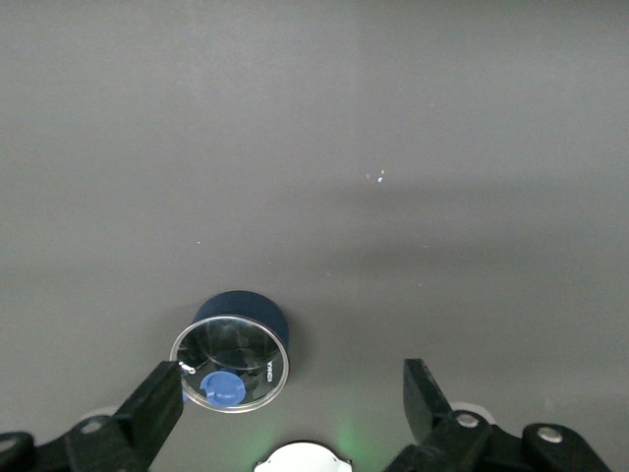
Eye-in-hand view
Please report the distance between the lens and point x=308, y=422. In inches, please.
The depth is 27.9 inches.

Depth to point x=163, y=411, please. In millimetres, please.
That's 134 millimetres.

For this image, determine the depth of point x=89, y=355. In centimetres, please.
65.1 centimetres, roughly.

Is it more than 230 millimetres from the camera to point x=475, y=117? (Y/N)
Y

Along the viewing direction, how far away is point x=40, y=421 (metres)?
It's about 0.702 metres away.

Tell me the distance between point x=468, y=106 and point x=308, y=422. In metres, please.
0.599 metres or so.

